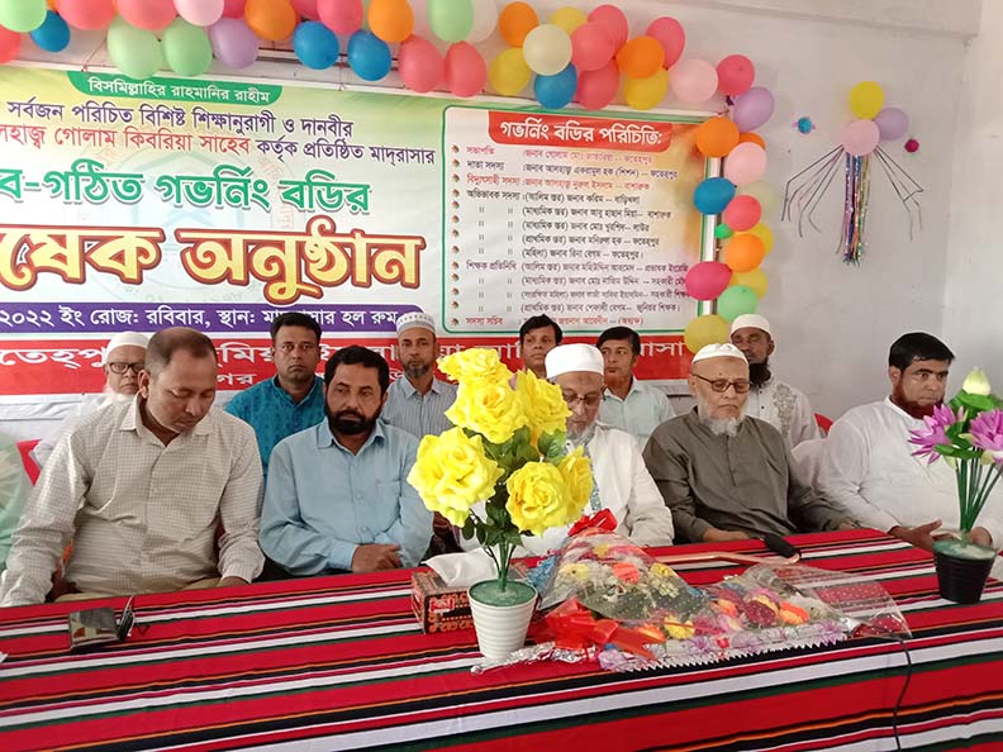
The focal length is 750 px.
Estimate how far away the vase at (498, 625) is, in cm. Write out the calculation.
Opposite edges: (496, 579), (496, 661)
Real span ~ 15.0 cm
Apparent span = 661 - 579 = 82 px
Depth = focal length * real span / apparent span = 750 * 15.0 / 82 = 137.2 cm
